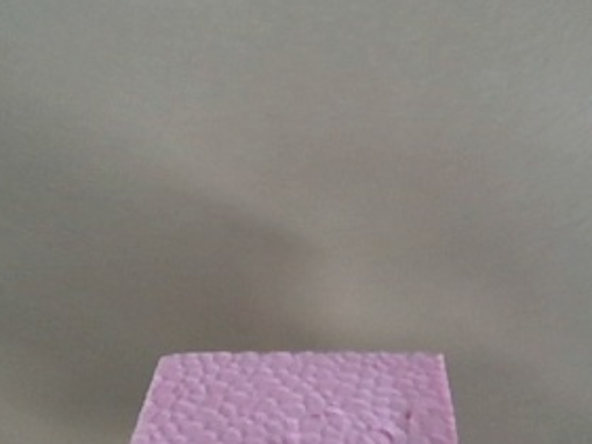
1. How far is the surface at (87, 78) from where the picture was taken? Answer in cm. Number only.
22.7
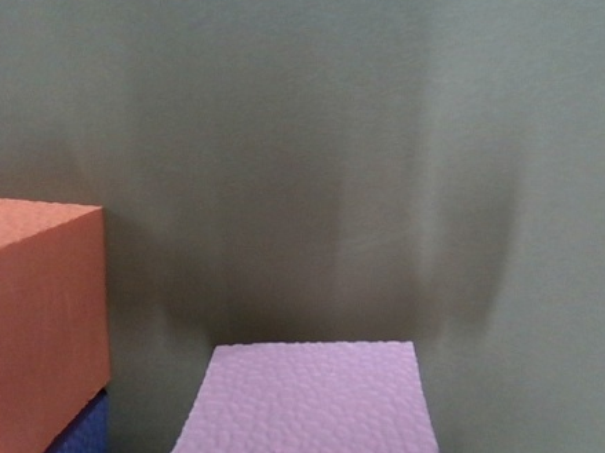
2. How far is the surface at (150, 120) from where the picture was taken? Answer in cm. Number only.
16.8
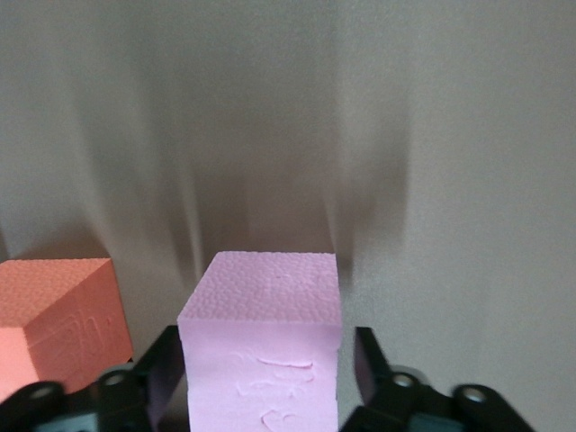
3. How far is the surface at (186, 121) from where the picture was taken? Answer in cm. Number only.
15.9
